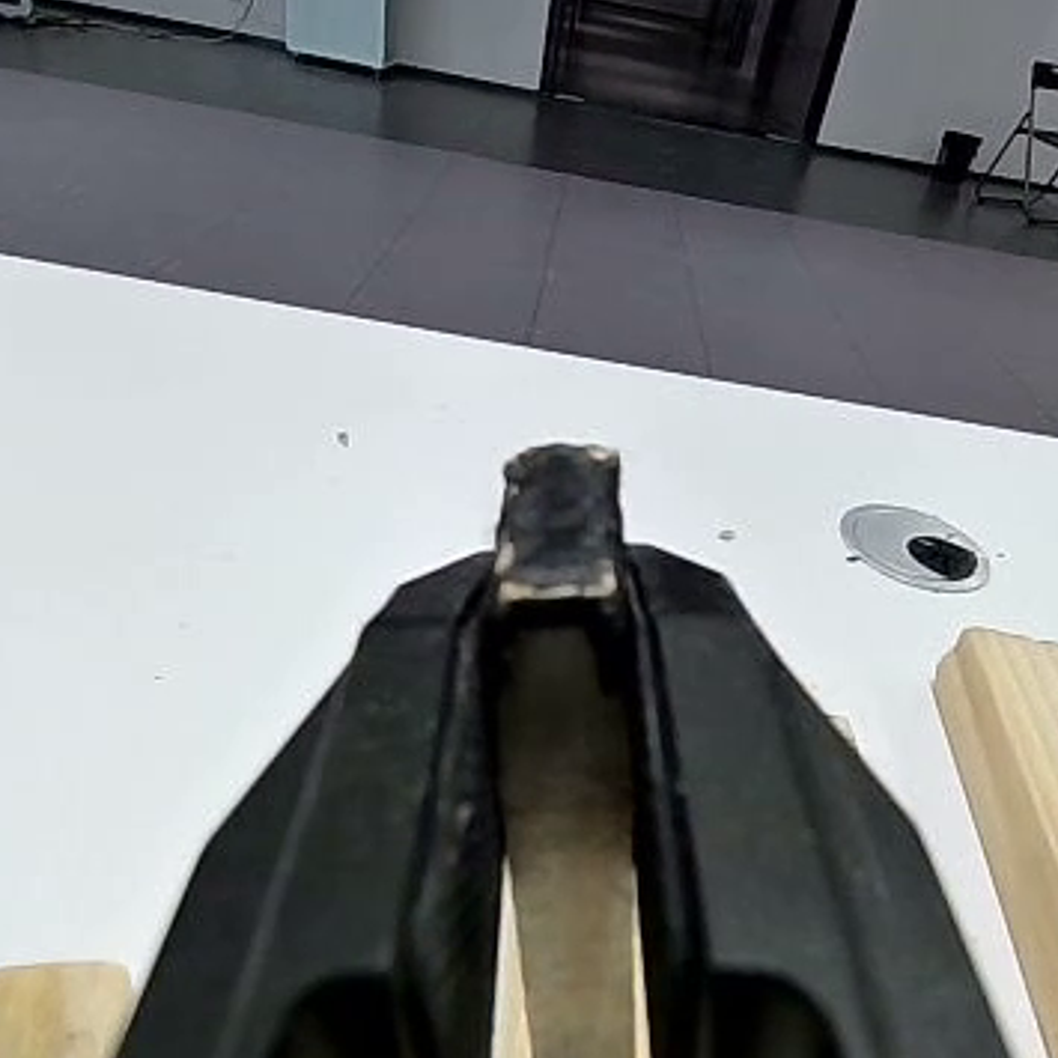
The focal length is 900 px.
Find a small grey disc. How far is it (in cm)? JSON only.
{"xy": [907, 546], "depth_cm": 37.5}
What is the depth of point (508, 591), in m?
0.075
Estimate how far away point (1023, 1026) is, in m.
0.201
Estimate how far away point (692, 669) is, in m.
0.072
